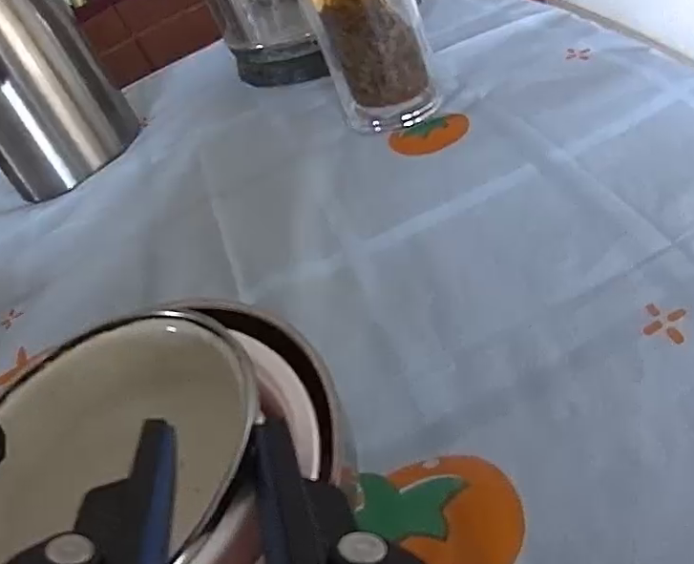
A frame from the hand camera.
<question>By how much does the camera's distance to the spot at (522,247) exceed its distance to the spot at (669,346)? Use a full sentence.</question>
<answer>The camera's distance to the spot at (522,247) is greater than its distance to the spot at (669,346) by 5.6 cm.</answer>
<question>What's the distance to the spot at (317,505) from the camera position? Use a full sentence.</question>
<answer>The depth of the spot at (317,505) is 9.2 cm.</answer>
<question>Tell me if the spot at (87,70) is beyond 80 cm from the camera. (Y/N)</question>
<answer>N</answer>
